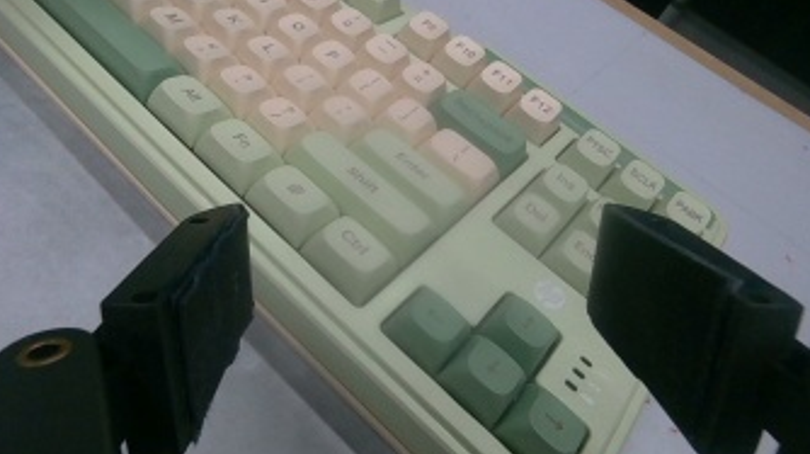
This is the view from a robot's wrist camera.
- If the Ctrl key located at x=348, y=253 were mistakenly moved to exactly where the long space bar is, would it shift to the right or left?
- left
- From the camera's view, which side of the long space bar should you push, right or left, to slide it away from the Ctrl key located at x=348, y=253?
- right
